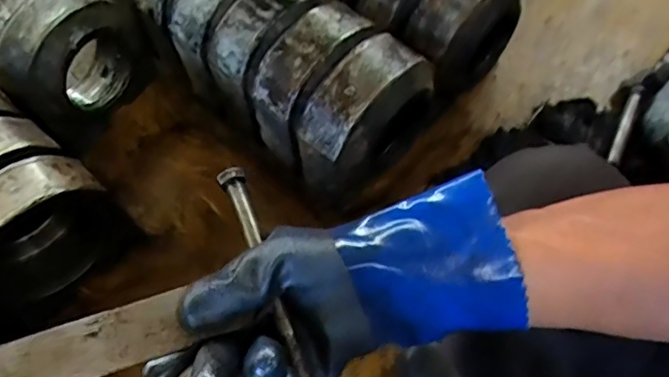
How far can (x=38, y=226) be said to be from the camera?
83.5 cm

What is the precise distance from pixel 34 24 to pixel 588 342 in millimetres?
856

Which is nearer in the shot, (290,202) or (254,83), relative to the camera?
(254,83)

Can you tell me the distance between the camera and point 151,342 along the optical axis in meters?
0.312

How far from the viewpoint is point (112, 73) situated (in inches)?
40.16

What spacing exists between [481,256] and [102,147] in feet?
2.846

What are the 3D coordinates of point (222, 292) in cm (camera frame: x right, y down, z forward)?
(-6.2, 5.8, 29.9)

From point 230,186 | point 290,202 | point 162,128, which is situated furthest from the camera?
point 162,128

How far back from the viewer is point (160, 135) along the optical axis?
1033 millimetres

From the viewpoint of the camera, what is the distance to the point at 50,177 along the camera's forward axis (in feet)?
2.369

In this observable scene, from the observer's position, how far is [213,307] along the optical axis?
0.981ft

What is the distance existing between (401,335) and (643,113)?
83.7 cm

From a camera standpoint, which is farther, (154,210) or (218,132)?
(218,132)

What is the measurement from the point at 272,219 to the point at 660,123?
0.676 metres

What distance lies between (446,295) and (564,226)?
0.082 m

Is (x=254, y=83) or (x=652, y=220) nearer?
(x=652, y=220)

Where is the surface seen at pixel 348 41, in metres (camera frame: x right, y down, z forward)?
(0.022, -0.222, 0.820)

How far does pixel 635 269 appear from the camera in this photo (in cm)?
30.5

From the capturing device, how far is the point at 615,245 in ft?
1.015

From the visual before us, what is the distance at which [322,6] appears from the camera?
0.839 meters

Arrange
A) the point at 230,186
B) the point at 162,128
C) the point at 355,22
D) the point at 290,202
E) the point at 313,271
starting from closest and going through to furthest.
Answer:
1. the point at 313,271
2. the point at 230,186
3. the point at 355,22
4. the point at 290,202
5. the point at 162,128

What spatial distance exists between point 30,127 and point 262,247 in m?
0.637

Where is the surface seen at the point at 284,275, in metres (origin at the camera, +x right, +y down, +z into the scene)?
(-0.028, 0.049, 0.303)
